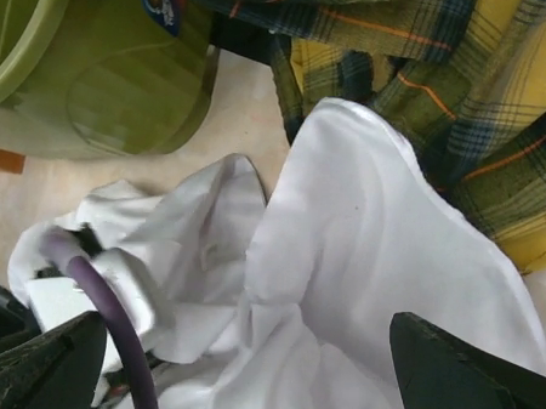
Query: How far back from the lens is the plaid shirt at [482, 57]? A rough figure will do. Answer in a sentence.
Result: It's 233 millimeters away.
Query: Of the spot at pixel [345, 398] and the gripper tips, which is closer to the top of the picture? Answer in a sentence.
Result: The gripper tips are closer to the top edge than the spot at pixel [345, 398].
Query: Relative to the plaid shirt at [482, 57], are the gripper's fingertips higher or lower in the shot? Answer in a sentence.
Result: In the shot, the gripper's fingertips appear lower than the plaid shirt at [482, 57].
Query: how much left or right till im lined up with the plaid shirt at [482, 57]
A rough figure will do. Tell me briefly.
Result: Close to 113 millimeters to the right.
